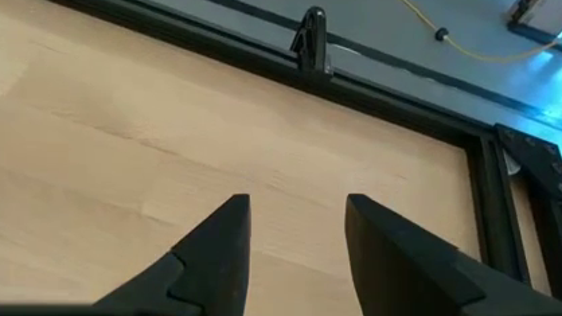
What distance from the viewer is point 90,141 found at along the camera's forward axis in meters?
0.26

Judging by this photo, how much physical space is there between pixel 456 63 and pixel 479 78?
0.390ft

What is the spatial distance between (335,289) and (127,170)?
0.14 m

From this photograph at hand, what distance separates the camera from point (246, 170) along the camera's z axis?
0.29 meters

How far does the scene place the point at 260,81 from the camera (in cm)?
33.8

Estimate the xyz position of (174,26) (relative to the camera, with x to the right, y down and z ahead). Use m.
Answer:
(-0.081, -0.100, 0.323)

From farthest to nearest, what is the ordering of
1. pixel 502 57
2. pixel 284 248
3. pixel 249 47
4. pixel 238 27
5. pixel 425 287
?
pixel 502 57, pixel 238 27, pixel 249 47, pixel 284 248, pixel 425 287

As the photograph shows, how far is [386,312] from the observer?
83 millimetres

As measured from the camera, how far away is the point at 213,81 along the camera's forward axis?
0.32 meters

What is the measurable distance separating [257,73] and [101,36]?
120 millimetres

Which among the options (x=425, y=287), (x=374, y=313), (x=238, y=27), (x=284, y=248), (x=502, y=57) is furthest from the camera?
(x=502, y=57)

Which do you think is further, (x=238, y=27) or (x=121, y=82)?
(x=238, y=27)

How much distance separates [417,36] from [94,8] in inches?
74.87

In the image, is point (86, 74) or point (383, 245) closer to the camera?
point (383, 245)

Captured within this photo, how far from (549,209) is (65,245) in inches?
13.34

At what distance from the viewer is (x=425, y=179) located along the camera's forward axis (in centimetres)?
33.7

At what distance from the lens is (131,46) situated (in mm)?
315

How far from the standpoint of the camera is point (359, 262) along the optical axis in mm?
95

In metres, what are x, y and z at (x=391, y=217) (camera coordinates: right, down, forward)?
(0.022, 0.012, 0.090)

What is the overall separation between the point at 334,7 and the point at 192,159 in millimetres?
1811

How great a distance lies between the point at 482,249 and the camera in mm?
315

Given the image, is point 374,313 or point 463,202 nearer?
point 374,313

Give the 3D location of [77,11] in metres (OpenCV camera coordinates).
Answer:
(-0.154, -0.111, 0.316)
